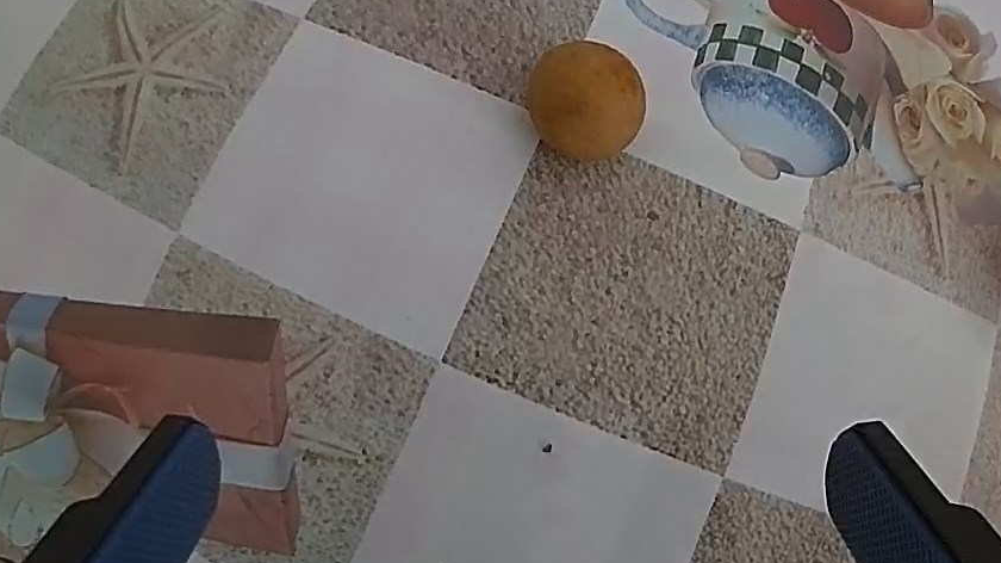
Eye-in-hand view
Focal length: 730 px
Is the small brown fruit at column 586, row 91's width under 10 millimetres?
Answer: nope
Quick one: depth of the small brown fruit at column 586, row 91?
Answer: 15.3 centimetres
